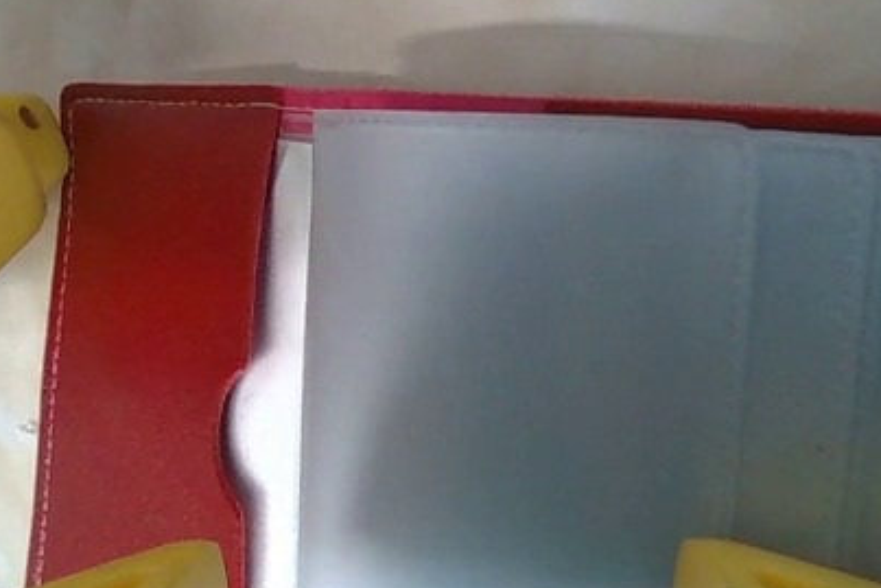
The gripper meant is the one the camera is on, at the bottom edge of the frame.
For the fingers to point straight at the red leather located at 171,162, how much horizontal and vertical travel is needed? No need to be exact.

4cm to the left; 3cm up

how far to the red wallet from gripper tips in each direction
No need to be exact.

5cm to the left; 0cm up; 5cm forward

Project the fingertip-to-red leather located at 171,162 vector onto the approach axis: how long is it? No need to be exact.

6cm

